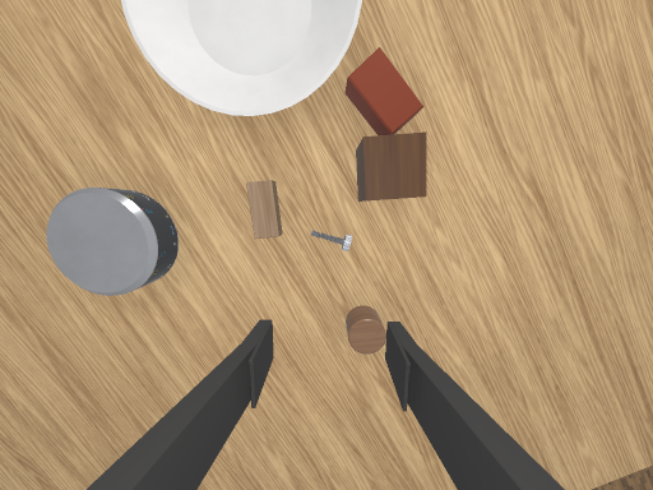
**how far r the fingers from the cube located at (392, 166)
Reply in plain English.**
Distance from the fingertips to the cube located at (392, 166): 11.8 centimeters.

**What depth does the camera see the cylinder located at (365, 329) at? Answer in a sentence.**
The camera is separated from the cylinder located at (365, 329) by 19.9 centimeters.

**Could you tell me how far to the left or right the bolt is from the fingers? Answer in a sentence.**
Relative to the jaws, the side-to-side position of the bolt is 0.5 centimeters right.

**Estimate the distance between the fingertips and the block located at (381, 95). Answer in a sentence.**
The block located at (381, 95) lies roughly 16.6 centimeters from the fingertips.

**gripper pushed 10 centimeters where it points... still short of the can located at (111, 240)? Yes or no?**
No.

**Compute the lateral displacement of the can located at (111, 240) from the center of the fingertips. Answer in a sentence.**
I need to move sideways to line up with the can located at (111, 240), and the move is 16.5 centimeters left.

